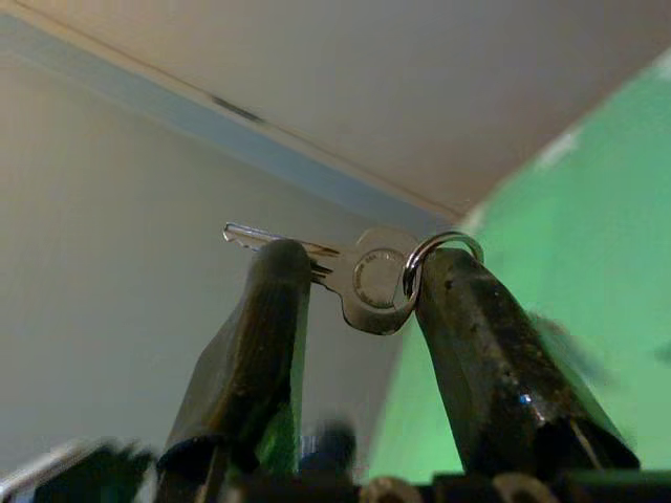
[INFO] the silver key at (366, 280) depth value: 9.9 cm
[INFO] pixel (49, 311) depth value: 81.8 cm
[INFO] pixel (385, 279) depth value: 9.9 cm
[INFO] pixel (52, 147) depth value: 91.3 cm
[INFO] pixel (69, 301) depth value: 83.1 cm
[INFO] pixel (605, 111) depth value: 40.0 cm
